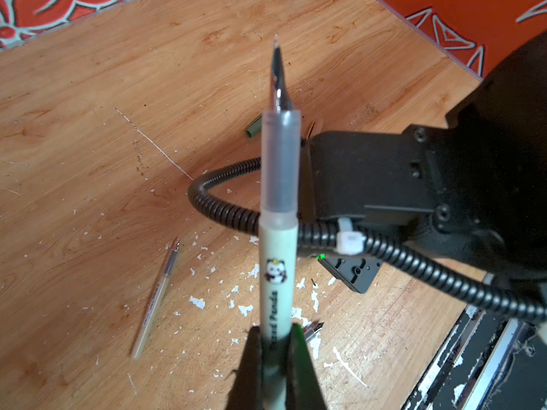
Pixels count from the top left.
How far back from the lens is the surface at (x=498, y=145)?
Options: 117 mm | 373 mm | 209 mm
117 mm
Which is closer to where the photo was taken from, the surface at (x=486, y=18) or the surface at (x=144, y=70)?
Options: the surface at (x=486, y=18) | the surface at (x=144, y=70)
the surface at (x=144, y=70)
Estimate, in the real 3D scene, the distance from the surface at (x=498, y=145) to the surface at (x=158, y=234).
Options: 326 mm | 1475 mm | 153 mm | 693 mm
326 mm
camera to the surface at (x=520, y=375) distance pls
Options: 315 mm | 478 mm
315 mm
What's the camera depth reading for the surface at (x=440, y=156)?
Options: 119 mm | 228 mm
119 mm
